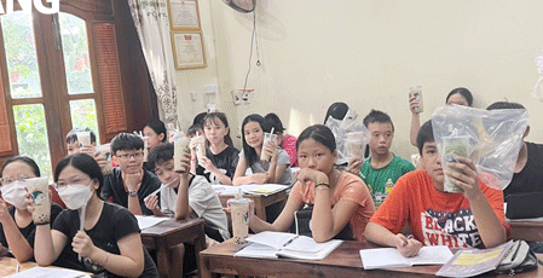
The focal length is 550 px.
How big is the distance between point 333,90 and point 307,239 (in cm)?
316

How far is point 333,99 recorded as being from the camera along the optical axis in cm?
528

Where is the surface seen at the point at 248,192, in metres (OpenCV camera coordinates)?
(-0.15, 0.35, 3.54)

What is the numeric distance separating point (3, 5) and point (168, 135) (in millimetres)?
1696

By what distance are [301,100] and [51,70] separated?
2.31 metres

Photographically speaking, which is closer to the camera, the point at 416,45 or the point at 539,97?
the point at 539,97

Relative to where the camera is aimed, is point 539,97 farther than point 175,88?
No

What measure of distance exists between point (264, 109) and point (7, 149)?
246 centimetres

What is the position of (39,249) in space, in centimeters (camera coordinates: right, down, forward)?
(-99, 47, 235)

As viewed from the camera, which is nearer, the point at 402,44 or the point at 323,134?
the point at 323,134

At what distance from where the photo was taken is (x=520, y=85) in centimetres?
428

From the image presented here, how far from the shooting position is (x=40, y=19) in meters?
4.64

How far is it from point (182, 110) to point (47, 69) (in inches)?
51.8

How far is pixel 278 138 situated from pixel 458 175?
267cm

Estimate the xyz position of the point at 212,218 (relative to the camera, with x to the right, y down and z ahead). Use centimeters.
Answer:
(-34, 46, 317)

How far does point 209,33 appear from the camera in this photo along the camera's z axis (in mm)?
5884

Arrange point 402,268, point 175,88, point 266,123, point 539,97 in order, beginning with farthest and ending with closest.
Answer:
point 175,88 → point 266,123 → point 539,97 → point 402,268

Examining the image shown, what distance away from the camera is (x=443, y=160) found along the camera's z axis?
5.84ft

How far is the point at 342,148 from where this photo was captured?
10.8 feet

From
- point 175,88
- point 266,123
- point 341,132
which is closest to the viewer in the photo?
point 341,132

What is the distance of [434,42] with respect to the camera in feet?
15.2

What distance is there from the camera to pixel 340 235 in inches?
93.6

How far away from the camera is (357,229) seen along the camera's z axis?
2474 millimetres
